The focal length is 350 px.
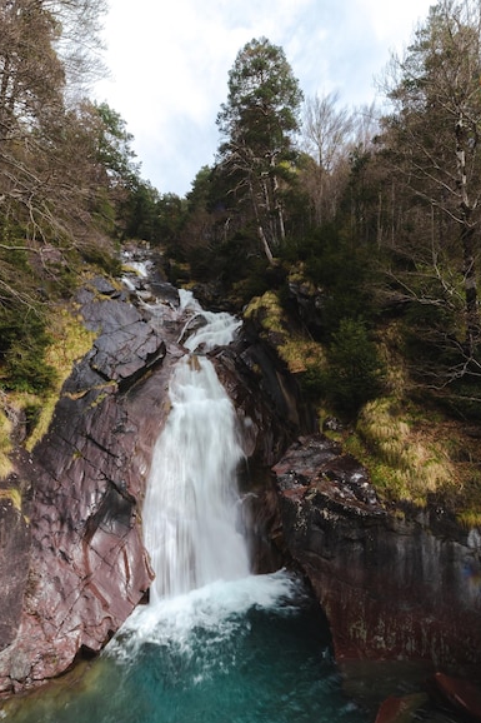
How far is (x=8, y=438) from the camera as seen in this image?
324 inches

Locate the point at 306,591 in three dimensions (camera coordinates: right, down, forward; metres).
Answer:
(1.78, 6.19, 9.39)

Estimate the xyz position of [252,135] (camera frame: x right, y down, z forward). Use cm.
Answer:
(58, -1069, 1714)

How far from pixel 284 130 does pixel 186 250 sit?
13.3 m

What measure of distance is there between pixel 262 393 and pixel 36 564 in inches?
344

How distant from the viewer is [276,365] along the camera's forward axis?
1311cm

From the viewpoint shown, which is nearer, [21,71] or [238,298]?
[21,71]

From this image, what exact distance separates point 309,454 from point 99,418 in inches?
239

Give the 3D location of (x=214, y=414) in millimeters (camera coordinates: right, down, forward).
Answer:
(-948, 1917, 12651)

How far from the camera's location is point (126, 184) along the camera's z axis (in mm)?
35527

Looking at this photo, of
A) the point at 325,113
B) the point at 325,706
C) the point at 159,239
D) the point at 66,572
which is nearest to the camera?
the point at 325,706

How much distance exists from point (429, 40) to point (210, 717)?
18075 mm

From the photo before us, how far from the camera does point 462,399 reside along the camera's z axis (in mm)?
8380

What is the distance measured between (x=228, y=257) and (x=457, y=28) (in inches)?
634

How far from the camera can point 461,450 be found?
8.01 meters

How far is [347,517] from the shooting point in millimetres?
7611

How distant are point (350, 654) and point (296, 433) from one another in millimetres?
6067

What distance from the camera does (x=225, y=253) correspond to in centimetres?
2374

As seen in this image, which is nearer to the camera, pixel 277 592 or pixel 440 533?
pixel 440 533

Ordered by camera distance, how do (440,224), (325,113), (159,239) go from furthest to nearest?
(159,239)
(325,113)
(440,224)

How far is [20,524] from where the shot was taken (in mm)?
7531

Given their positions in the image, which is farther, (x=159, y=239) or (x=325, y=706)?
(x=159, y=239)

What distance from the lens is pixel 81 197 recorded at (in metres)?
9.98
